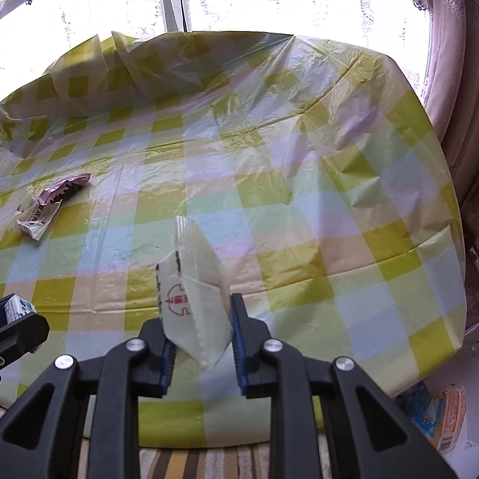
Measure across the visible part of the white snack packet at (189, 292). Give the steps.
Actual span ≈ 2.9 cm
Endpoints: (157, 295), (229, 290)
Span in the image = √((229 − 157)² + (295 − 290)²) = 72 px
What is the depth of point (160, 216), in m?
0.241
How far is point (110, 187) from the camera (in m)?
0.286
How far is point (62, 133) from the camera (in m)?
0.444
